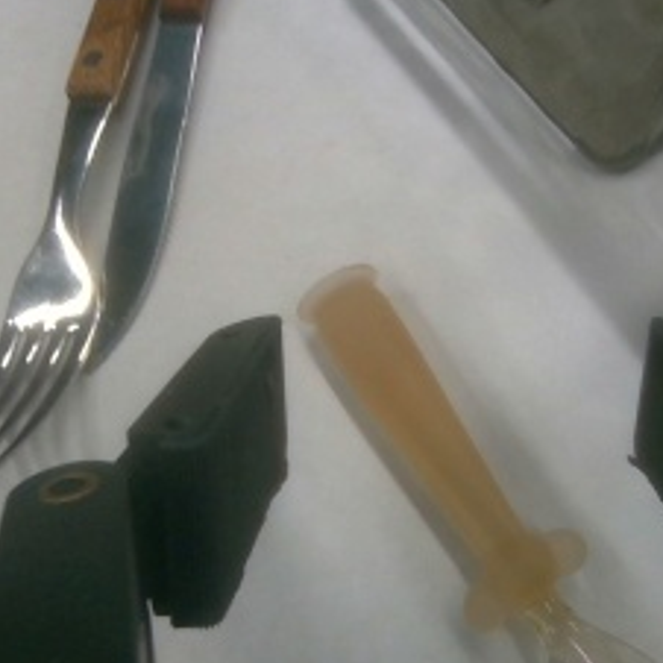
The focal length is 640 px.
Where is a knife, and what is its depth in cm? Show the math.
Location: (148, 177)
Opposite edges: (124, 162), (175, 173)
Size in the image = sqrt((175 - 124)**2 + (173 - 162)**2) = 52 px
Real size ~ 1.5 cm
Distance from the camera = focal length * real size / size in the image = 640 * 1.5 / 52 = 18.5 cm
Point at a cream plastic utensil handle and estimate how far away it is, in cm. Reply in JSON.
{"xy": [523, 558], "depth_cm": 12.6}
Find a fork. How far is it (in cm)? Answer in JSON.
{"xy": [57, 303], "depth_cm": 15.9}
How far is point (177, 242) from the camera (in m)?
0.169
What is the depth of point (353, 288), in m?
0.151
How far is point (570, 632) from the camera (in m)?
0.130
